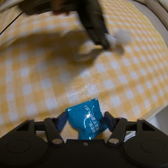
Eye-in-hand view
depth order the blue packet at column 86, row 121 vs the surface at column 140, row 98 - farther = surface at column 140, row 98
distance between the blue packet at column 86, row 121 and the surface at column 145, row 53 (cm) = 28.5
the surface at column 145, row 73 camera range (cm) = 23.2
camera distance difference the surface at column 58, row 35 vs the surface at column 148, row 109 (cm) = 3.1
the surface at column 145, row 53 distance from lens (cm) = 26.2
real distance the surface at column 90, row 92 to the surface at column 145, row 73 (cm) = 17.3
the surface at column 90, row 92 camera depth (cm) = 18.8
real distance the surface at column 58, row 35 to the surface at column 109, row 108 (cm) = 21.7
